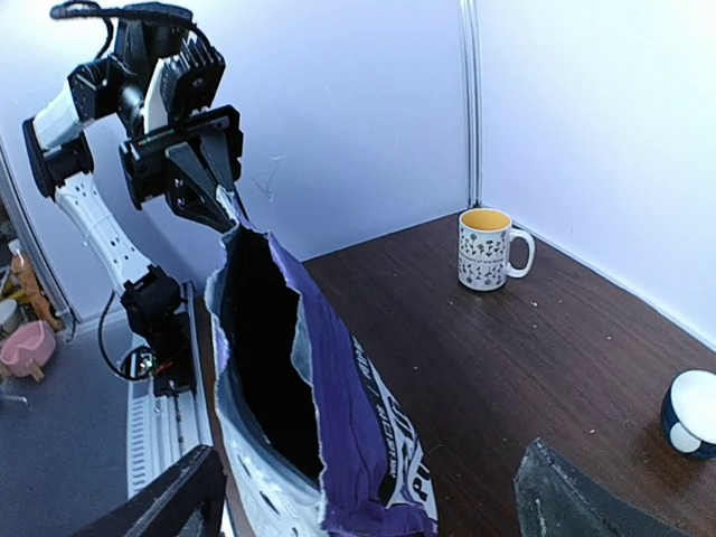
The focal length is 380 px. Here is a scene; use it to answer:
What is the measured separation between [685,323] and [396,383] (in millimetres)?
516

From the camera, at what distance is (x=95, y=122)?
0.54 m

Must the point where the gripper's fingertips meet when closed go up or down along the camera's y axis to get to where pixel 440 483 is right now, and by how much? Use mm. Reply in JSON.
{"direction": "down", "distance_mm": 179}

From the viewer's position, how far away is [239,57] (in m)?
0.60

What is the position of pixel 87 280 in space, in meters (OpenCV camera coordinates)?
(-0.574, 0.030, 0.647)

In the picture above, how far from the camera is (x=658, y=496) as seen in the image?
275 millimetres

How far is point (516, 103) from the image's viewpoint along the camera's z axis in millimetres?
731

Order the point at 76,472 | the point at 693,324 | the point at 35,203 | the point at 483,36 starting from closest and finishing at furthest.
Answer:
the point at 76,472 → the point at 693,324 → the point at 35,203 → the point at 483,36

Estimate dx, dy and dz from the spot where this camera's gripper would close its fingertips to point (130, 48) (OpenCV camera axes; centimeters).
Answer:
(-19.6, -23.5, 14.6)

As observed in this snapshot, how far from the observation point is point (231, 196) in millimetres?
242

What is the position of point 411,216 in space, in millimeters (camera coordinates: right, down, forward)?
(115, -121, 918)

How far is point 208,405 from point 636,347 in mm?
631

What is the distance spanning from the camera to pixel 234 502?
0.35 m

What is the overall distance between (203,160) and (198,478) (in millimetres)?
228

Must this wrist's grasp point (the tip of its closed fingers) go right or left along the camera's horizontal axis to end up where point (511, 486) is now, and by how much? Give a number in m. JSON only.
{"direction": "right", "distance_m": 0.156}

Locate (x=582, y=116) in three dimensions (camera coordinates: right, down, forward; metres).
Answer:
(0.405, -0.276, 0.588)

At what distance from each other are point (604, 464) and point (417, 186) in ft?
2.33

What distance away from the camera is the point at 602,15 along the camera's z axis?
459 millimetres

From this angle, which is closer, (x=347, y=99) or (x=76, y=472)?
(x=76, y=472)

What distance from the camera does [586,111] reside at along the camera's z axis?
574 mm

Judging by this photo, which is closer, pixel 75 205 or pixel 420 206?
pixel 75 205

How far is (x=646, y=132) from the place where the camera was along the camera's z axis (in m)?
0.48

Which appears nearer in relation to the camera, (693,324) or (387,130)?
(693,324)

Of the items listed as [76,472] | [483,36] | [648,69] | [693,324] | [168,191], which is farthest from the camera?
[483,36]

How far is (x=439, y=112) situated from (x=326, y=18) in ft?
1.12

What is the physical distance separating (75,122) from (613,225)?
847 mm

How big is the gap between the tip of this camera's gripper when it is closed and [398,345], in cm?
46.3
